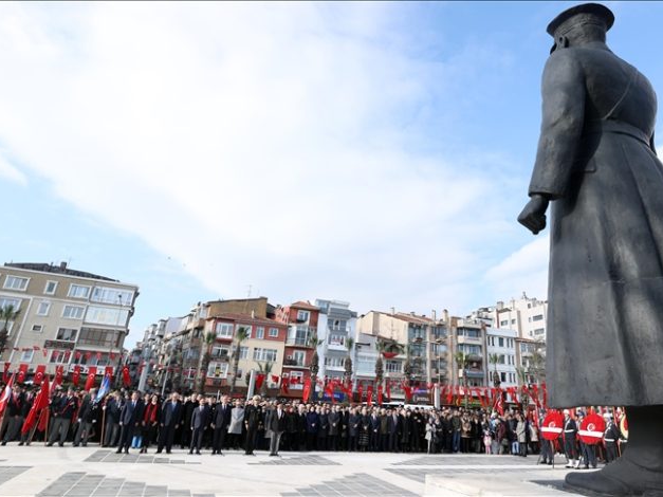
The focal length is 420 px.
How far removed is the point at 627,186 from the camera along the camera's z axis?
107 inches

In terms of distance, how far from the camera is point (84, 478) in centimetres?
729

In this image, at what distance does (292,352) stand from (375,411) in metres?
41.2

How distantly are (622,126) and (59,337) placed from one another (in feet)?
204

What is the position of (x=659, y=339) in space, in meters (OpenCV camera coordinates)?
(1.85, 0.52, 2.27)

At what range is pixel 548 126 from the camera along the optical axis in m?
2.92

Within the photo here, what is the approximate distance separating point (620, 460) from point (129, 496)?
5.85 meters

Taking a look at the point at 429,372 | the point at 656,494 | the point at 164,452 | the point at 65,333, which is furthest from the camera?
the point at 429,372

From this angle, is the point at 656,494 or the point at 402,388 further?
the point at 402,388

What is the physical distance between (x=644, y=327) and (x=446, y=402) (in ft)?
208

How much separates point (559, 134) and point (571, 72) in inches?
21.2

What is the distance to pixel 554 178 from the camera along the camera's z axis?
2.74m

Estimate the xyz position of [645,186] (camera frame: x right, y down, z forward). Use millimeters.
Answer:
(2103, -412, 2699)

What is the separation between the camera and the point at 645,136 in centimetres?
314

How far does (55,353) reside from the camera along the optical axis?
166 feet

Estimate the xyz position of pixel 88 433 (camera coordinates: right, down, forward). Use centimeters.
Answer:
(-784, 599, 1421)

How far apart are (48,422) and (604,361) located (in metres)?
17.6

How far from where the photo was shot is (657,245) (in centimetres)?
252

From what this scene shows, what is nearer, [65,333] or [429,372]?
[65,333]

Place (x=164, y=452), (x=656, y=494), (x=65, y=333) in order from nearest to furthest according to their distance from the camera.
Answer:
(x=656, y=494) → (x=164, y=452) → (x=65, y=333)

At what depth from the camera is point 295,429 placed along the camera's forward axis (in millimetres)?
16694

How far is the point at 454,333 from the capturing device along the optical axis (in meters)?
66.3

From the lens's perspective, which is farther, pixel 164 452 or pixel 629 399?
pixel 164 452
